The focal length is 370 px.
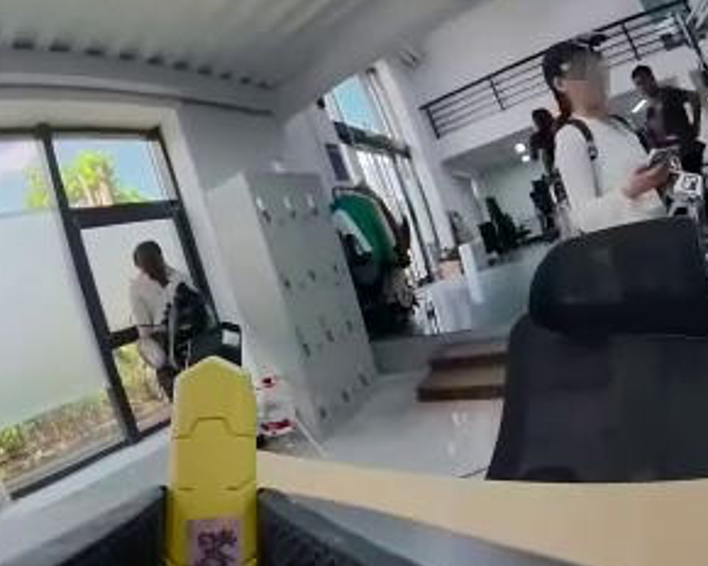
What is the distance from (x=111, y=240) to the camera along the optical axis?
2.108m

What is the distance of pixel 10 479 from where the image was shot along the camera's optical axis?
1.269 m

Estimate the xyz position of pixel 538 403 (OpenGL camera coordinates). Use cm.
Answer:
(36.3, -21.9, -71.1)

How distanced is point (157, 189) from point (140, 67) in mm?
951

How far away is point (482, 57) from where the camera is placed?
757.7 centimetres

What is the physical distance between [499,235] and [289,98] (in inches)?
267.86

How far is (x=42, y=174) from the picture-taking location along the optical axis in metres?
1.774

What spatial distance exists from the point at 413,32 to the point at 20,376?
380.9cm

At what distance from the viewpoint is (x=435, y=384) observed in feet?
9.358

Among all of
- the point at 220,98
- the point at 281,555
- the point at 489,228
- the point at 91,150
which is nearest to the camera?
the point at 281,555

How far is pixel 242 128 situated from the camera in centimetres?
312.8

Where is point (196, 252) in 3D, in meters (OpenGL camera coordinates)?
(-1.213, 0.258, -2.712)

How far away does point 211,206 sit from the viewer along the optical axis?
250.6cm

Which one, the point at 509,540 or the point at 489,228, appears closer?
the point at 509,540

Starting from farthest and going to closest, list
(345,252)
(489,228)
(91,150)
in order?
(489,228), (345,252), (91,150)

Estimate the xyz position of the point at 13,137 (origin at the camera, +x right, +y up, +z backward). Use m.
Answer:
(-2.080, 1.034, -1.616)

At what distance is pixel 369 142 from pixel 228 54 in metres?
3.653

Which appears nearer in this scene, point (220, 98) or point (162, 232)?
point (162, 232)

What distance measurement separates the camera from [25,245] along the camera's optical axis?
5.310 feet

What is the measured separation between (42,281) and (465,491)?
2.348 metres

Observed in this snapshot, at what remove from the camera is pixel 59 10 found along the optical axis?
135.7 centimetres

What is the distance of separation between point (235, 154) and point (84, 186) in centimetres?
131.7

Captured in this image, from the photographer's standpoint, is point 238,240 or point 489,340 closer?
point 238,240
